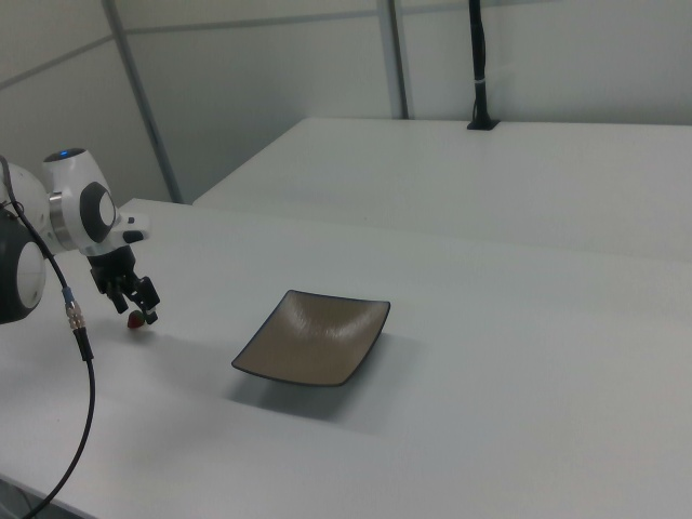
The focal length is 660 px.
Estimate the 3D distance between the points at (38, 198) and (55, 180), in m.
0.265
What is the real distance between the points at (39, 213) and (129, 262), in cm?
39.7
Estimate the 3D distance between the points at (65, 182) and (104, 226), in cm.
9.1
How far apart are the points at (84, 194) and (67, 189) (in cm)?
2.8
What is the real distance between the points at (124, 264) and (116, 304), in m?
0.136
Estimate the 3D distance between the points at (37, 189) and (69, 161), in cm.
27.3
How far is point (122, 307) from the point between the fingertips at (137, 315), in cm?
4.3
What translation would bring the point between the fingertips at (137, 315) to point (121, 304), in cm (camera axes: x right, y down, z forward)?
-3.7, -2.0, 1.5
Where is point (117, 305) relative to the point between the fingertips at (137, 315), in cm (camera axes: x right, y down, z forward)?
-4.2, -1.8, 0.7
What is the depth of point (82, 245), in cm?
103.9
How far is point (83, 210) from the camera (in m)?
1.009
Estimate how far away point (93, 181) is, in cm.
108.0
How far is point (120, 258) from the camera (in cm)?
117.2
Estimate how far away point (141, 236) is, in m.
1.152
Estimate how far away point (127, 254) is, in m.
1.183
